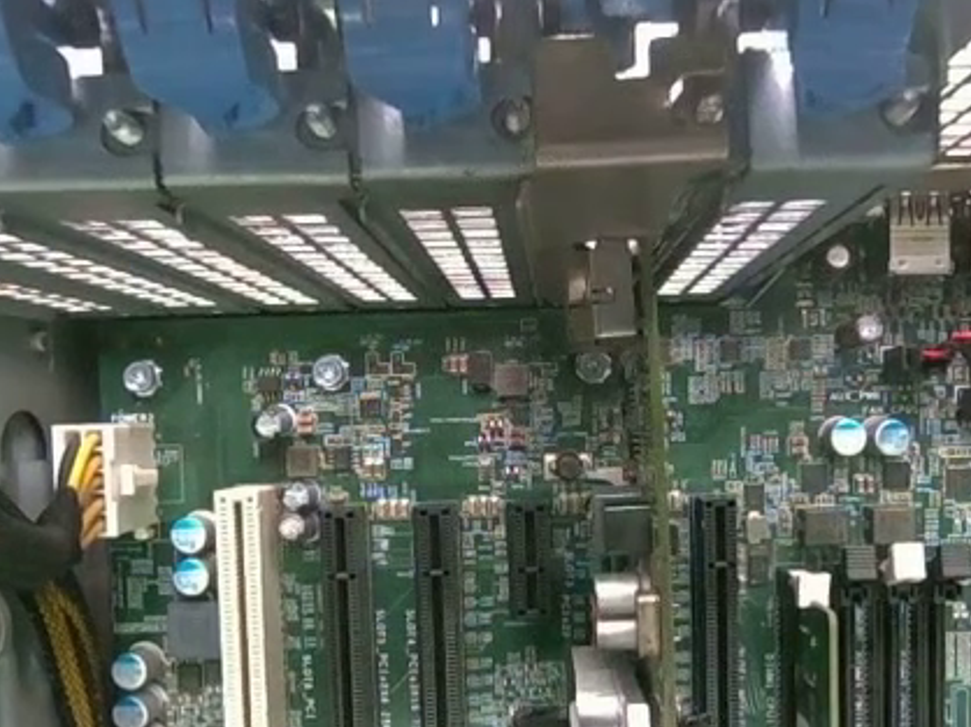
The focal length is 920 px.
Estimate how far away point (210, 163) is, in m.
0.10
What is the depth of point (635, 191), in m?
0.11
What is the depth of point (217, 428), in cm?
20.4
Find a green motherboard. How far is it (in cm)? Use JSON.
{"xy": [470, 440], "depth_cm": 20.6}
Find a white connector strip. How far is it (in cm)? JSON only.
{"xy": [247, 567], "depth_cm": 19.3}
